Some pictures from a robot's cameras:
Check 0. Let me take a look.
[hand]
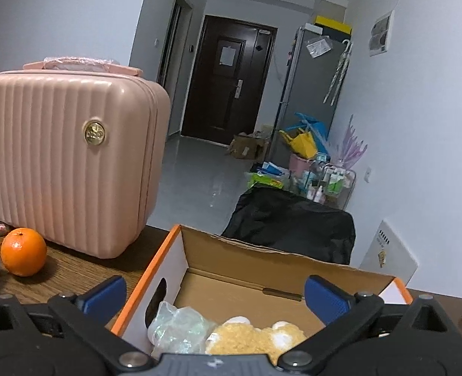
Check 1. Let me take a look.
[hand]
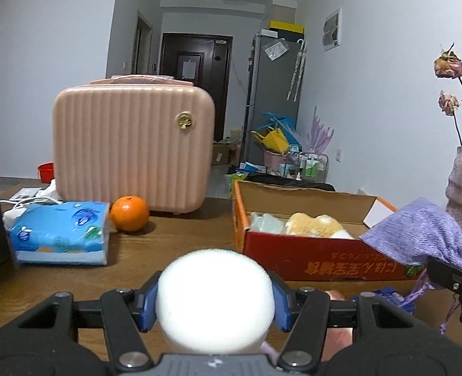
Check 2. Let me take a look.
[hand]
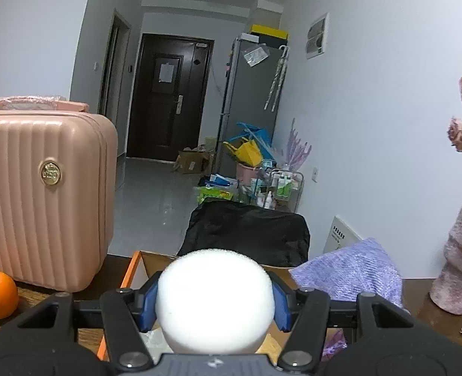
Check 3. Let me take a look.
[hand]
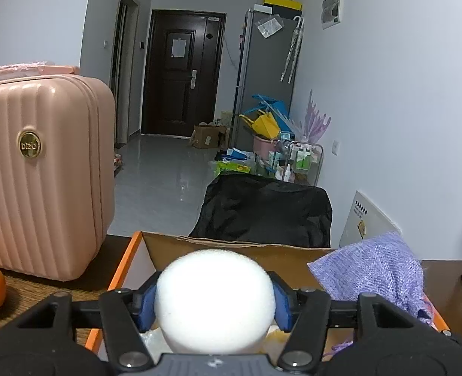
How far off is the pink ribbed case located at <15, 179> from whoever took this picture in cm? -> approximately 21.8 centimetres
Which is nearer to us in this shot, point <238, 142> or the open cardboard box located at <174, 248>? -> the open cardboard box located at <174, 248>
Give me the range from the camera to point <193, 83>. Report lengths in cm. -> approximately 425.9 centimetres
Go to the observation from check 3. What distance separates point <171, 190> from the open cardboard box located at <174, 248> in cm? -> approximately 232.9 centimetres
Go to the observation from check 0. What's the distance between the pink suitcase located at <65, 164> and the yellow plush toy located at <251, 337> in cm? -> approximately 27.2 centimetres
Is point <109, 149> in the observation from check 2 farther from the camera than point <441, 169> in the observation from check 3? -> no
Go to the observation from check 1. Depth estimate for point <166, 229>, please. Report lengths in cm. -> approximately 46.2 centimetres
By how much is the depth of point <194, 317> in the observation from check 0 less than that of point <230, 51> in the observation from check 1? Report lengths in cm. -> 412.6 centimetres
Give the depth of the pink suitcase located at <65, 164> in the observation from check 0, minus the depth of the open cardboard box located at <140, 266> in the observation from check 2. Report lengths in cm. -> -4.7 centimetres
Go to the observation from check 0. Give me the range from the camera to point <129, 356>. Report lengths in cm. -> approximately 5.6 centimetres
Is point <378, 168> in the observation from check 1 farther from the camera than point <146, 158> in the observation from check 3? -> no
